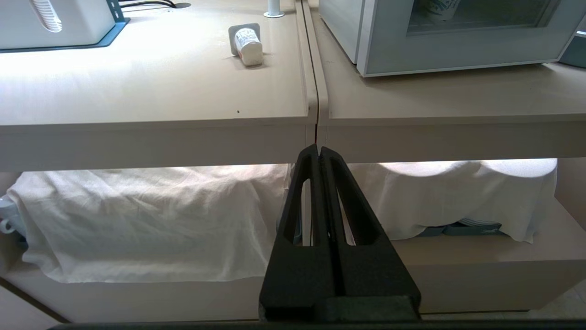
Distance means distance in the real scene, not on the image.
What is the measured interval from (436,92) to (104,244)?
883 millimetres

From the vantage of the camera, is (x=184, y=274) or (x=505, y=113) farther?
(x=184, y=274)

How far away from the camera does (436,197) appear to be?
2.478 feet

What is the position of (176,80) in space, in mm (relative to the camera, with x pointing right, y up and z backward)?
(-209, 160, -535)

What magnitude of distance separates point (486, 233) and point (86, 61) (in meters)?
1.097

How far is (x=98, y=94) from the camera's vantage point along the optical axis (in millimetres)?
506

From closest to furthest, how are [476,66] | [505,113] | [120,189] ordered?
[505,113] < [476,66] < [120,189]

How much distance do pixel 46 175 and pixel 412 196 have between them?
95.8 cm

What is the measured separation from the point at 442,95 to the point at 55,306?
1.213 meters

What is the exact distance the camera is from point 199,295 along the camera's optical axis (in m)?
0.895

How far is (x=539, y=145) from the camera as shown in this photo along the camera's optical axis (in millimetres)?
507

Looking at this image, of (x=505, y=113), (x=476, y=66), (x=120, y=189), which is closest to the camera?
(x=505, y=113)

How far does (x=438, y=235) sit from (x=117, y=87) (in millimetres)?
877

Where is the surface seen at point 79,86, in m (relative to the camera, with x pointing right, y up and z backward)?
(-0.377, 0.149, -0.529)

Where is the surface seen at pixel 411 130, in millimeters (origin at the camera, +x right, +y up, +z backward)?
(188, 62, -471)

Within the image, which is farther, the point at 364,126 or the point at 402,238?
the point at 402,238

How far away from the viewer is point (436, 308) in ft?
3.416

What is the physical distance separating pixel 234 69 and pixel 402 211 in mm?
538

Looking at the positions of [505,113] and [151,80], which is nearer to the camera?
[505,113]

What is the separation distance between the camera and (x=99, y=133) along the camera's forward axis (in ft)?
1.505

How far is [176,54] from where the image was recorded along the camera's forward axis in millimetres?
618

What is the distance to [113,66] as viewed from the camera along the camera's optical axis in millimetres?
586

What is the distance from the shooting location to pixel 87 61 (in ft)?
1.973
